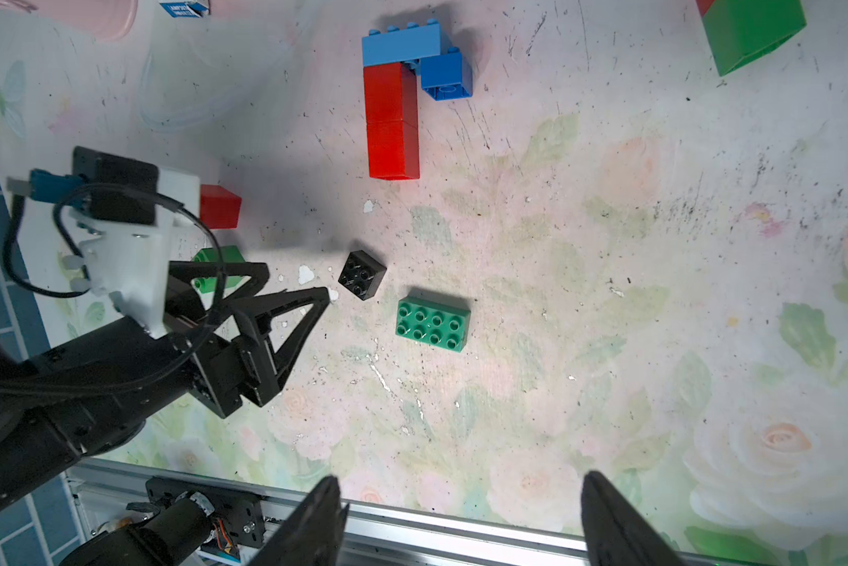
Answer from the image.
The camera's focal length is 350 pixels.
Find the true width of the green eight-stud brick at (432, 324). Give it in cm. Around 3.5 cm across.
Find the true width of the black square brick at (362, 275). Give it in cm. Around 3.6 cm across.
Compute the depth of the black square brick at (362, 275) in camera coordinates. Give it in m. Approximately 0.320 m.
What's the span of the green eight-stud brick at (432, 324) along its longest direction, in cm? Probably 6.4 cm.
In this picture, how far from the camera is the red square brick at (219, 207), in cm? About 35.1 cm from the camera.
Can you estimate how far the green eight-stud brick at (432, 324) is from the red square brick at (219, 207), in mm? I get 246 mm.
